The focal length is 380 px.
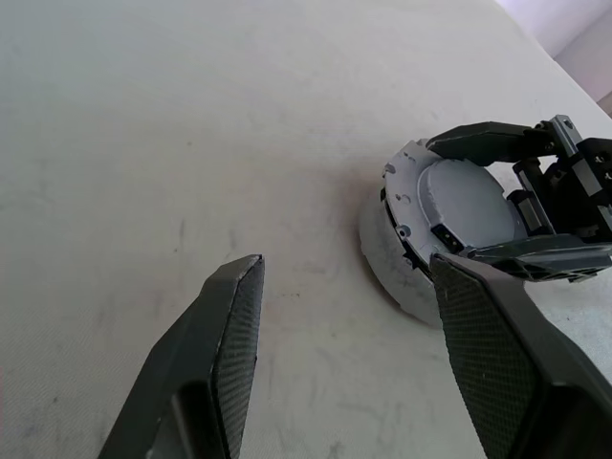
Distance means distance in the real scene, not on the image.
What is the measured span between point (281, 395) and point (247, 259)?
0.199 feet

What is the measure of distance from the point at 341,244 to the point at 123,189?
99 millimetres

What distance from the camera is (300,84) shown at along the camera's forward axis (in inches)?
9.33

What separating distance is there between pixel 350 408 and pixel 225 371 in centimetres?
9.3

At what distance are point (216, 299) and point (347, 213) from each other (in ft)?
0.43

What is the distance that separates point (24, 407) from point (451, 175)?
192 millimetres

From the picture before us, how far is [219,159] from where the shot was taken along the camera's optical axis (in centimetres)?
18.0

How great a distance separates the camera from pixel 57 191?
0.451 ft

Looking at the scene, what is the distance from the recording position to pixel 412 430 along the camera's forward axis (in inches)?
5.86

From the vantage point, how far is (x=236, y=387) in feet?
0.24

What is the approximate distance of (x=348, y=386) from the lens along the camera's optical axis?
0.485ft

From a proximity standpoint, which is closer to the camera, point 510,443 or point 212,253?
point 510,443

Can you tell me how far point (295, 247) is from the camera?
17.3cm

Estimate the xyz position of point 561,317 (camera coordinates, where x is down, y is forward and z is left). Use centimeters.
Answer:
(4.8, 22.0, -14.8)

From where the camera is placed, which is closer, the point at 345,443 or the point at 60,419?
the point at 60,419

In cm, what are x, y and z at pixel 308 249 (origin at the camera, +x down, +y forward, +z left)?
(0.7, 17.5, 0.0)

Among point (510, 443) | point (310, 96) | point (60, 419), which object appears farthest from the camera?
point (310, 96)

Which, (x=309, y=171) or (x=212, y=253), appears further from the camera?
(x=309, y=171)

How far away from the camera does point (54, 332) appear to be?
115mm

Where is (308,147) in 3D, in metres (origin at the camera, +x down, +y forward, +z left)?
(-0.048, 0.210, 0.000)

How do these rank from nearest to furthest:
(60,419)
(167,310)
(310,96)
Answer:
(60,419), (167,310), (310,96)

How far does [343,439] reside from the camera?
0.14 metres
